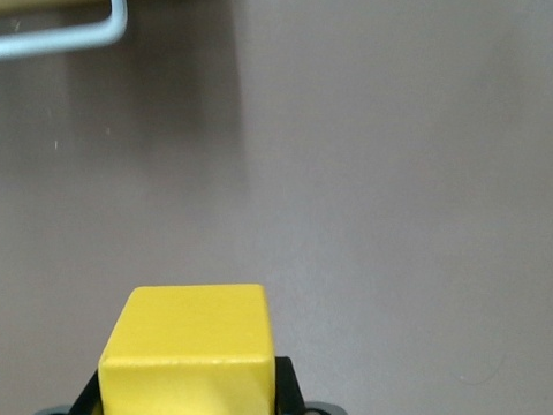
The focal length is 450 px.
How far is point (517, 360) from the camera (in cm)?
44.1
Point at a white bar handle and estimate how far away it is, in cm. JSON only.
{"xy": [96, 35], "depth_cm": 28.4}
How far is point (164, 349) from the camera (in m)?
0.129
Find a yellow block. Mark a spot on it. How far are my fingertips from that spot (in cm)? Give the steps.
Where the fingertips would meet: at (195, 378), depth: about 16.4 cm
Yellow block: at (188, 386), depth: about 12.4 cm
Ahead = object depth - fingertip depth = 12.4 - 16.4 = -4.0 cm
Right of the fingertips: about 0.1 cm
Down from the fingertips: about -1.2 cm
Distance = sqrt(ahead^2 + right^2 + down^2) = sqrt((-4.0)^2 + 0.1^2 + (-1.2)^2) = 4.2 cm
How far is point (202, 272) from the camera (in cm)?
44.9
